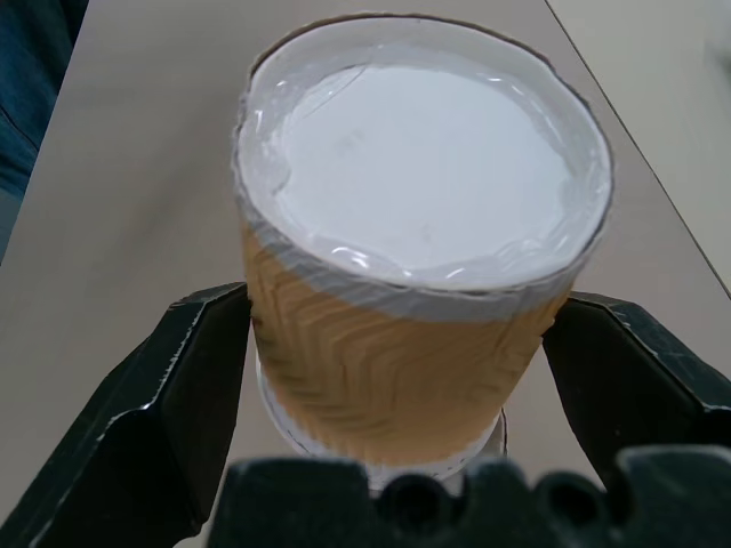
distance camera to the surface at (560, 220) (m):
0.070
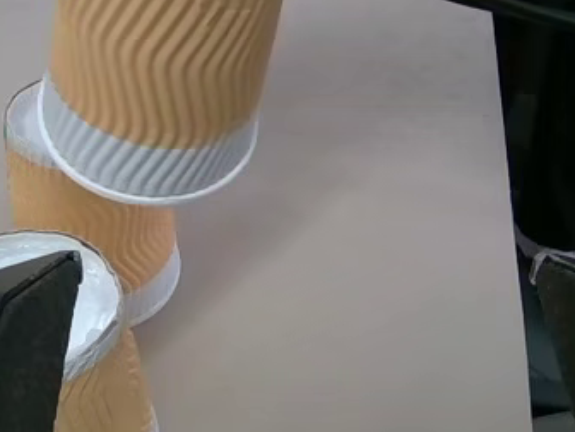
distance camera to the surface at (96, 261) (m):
0.173
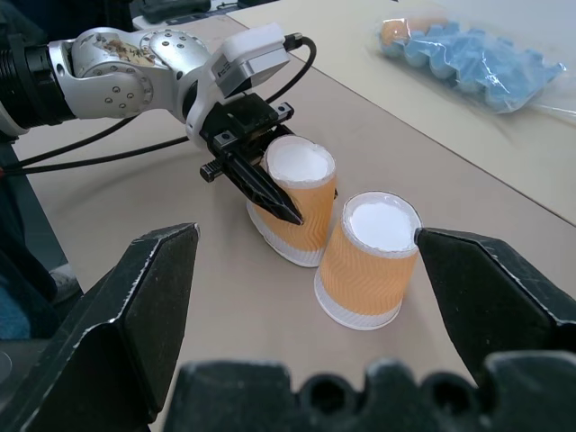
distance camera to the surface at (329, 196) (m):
0.272
